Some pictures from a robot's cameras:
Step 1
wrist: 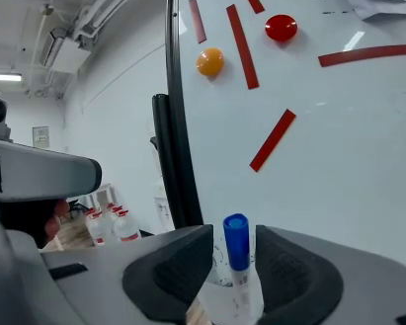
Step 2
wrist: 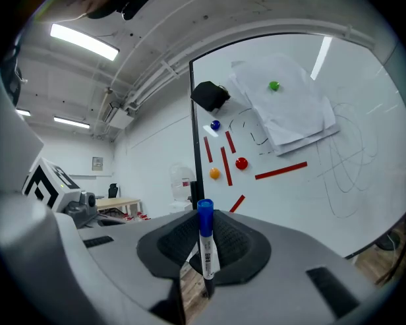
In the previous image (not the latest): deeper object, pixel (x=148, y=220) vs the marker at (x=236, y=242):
Pixel (x=148, y=220).
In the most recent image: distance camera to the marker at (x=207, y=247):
10.3 centimeters.
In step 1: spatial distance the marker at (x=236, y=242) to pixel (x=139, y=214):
208.1 centimeters.
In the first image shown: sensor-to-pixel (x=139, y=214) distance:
189.9 centimeters.
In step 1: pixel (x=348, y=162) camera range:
9.0 centimeters.
